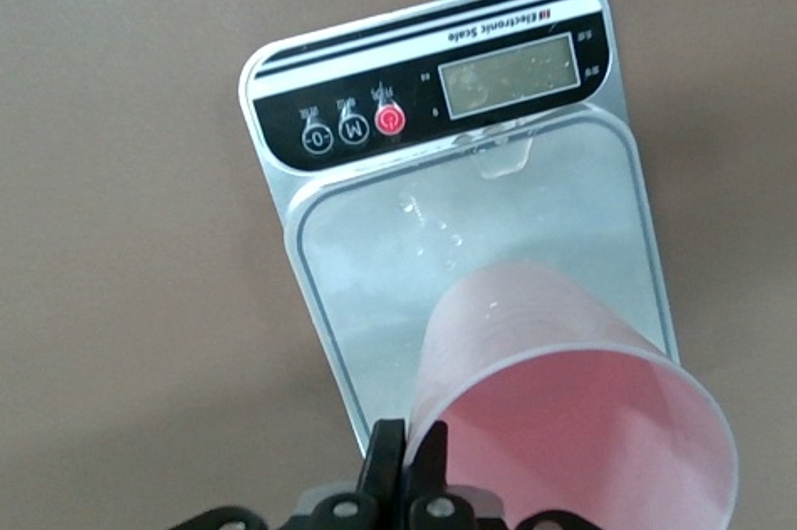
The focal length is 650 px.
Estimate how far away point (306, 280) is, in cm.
25.6
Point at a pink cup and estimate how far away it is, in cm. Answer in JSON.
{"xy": [569, 416], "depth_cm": 21.0}
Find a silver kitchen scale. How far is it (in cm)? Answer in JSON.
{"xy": [442, 140], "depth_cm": 25.8}
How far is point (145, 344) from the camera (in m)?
0.288
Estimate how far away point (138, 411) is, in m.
0.297
